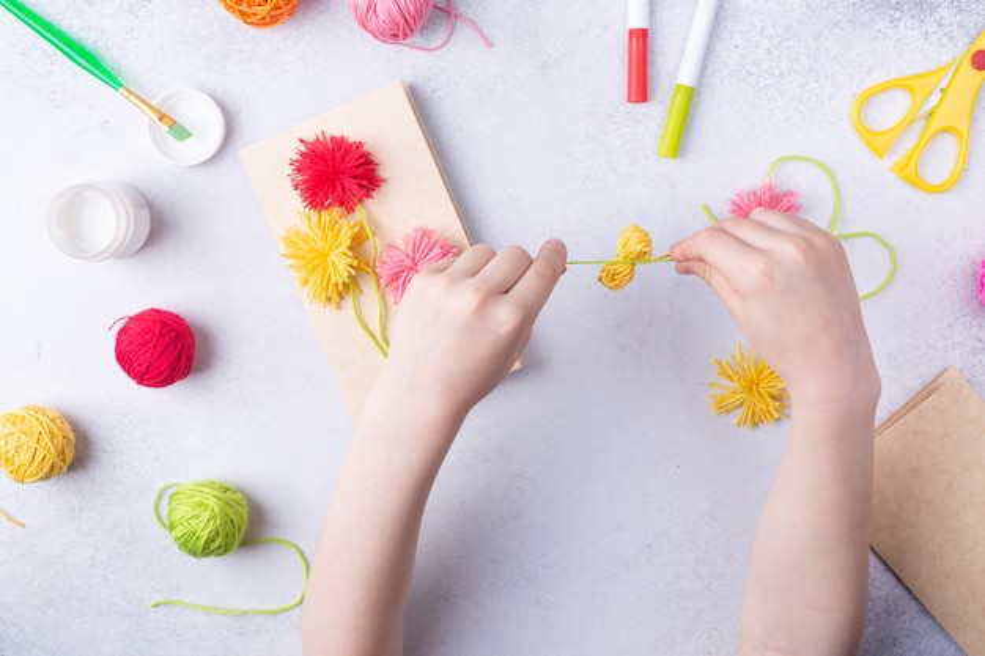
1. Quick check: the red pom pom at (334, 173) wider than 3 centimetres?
Yes
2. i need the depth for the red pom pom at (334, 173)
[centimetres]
It's about 72.7 centimetres away.
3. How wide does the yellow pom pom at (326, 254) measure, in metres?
Just about 0.046 metres.
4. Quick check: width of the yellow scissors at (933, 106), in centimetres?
Just about 5.7 centimetres.
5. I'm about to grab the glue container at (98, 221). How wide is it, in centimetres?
Something like 4.4 centimetres.
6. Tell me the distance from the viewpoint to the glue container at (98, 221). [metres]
That's 0.743 metres.
